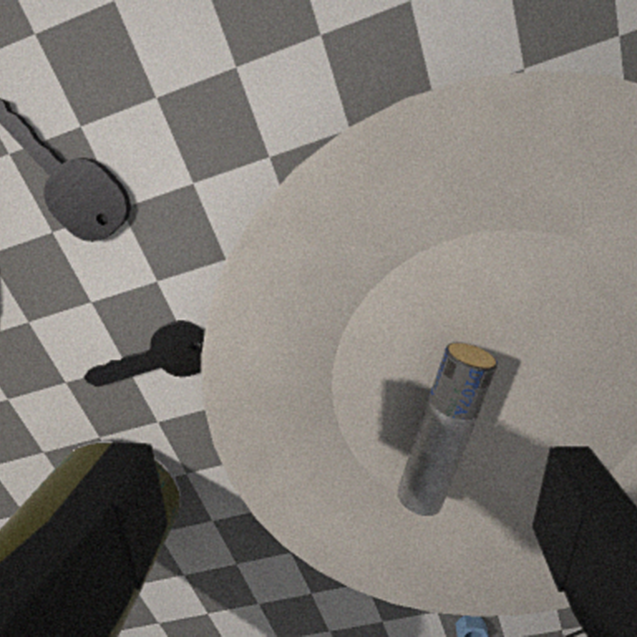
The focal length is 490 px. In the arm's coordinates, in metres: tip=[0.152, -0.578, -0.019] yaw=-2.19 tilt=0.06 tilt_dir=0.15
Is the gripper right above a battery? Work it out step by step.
Battery: at (445, 427)
Spot straight below the gripper: (360, 344)
Offset right in the image ≈ 0.030 m
Offset up in the image ≈ -0.022 m
Image right, in the arm's axes = (cos(yaw), sin(yaw)) = (cos(-2.19), sin(-2.19)) = (-0.580, -0.814)
Image up, in the arm's axes = (-sin(yaw), cos(yaw)) = (0.814, -0.580)
Move = offset right × image right + offset up × image up = 0.030 × (-0.580, -0.814) + (-0.022) × (0.814, -0.580) = (-0.035, -0.012) m
Goal = tip + move = (0.152, -0.578) + (-0.035, -0.012) = (0.117, -0.590) m
Length of the move = √((-0.035)² + (-0.012)²) = 0.037 m
Lined up (within 0.02 m)? 0.037 ≥ 0.02, so no
